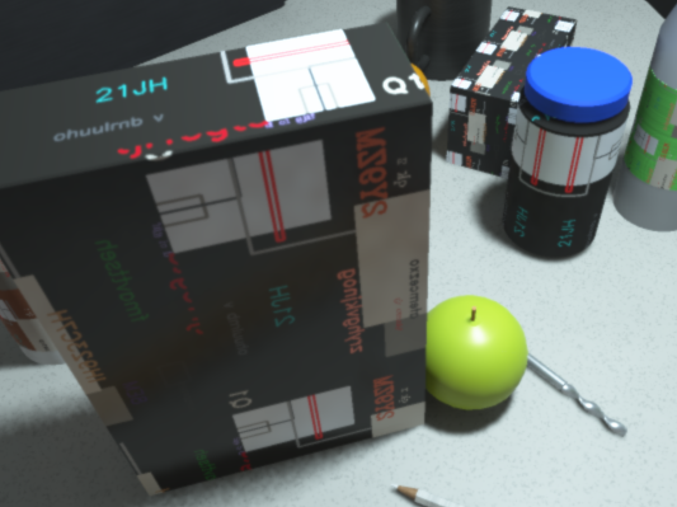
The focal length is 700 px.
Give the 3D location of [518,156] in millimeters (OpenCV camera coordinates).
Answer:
(115, -62, 446)

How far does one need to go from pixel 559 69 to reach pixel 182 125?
26.1cm

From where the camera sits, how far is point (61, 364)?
1.504ft

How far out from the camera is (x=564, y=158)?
419 millimetres

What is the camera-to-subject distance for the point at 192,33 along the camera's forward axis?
70.9 cm

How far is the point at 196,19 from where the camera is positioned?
69.6 centimetres

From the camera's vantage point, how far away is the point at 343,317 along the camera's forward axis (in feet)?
1.047

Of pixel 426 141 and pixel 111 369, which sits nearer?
pixel 426 141

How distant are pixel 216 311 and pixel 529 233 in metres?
0.256

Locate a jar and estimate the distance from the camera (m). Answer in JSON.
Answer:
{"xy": [564, 149], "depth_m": 0.414}

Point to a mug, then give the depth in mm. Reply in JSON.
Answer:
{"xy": [443, 14], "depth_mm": 596}

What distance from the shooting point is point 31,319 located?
16.70 inches

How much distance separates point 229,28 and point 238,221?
0.528 metres

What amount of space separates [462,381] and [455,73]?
0.354 meters

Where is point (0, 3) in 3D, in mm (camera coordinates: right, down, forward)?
(-261, -194, 552)

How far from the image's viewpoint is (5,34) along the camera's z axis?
579 mm

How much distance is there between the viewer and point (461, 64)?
0.634m
